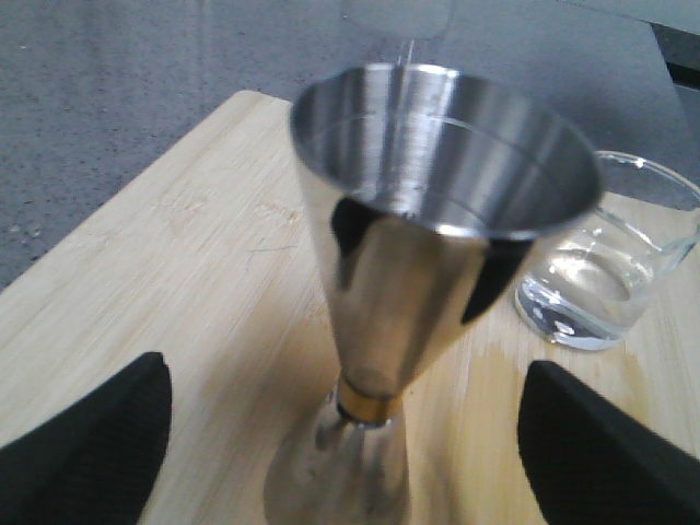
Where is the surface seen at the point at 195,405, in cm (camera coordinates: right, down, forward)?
(-4.7, 5.0, 16.5)

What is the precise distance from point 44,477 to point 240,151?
220mm

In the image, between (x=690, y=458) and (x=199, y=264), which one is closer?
(x=690, y=458)

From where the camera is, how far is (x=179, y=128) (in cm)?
31.6

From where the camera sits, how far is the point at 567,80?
0.47 meters

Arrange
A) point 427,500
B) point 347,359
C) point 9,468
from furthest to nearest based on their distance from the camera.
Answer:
point 427,500, point 347,359, point 9,468

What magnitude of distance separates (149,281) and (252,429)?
2.81 inches

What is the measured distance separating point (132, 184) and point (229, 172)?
0.04 m

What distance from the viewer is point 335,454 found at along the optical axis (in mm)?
127

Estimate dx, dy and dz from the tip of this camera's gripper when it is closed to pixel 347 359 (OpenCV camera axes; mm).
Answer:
(0, -10, -13)

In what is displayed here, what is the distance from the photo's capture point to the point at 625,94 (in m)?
0.47

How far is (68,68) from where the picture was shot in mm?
349

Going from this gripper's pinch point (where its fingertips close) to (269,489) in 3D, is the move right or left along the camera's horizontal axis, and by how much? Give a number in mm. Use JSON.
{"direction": "left", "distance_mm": 22}

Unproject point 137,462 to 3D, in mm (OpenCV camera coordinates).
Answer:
(-38, 40, 98)

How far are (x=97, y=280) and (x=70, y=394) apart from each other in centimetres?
4.7

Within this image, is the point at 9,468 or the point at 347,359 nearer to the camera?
the point at 9,468

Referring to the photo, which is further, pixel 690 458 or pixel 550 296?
pixel 550 296

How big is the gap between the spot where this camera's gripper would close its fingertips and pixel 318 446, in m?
0.02

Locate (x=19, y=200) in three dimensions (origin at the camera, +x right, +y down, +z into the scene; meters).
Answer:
(-0.151, -0.018, 0.248)

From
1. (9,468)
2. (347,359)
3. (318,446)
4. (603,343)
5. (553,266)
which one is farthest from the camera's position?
(553,266)

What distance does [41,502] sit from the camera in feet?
0.22

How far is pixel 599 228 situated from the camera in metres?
0.21

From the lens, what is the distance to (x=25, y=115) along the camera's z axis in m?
0.30

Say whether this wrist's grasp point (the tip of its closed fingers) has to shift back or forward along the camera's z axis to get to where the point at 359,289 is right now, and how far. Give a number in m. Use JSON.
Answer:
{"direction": "back", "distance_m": 0.036}

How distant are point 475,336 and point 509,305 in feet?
0.08

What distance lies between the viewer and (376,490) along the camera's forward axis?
0.13m

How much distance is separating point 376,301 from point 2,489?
2.08 inches
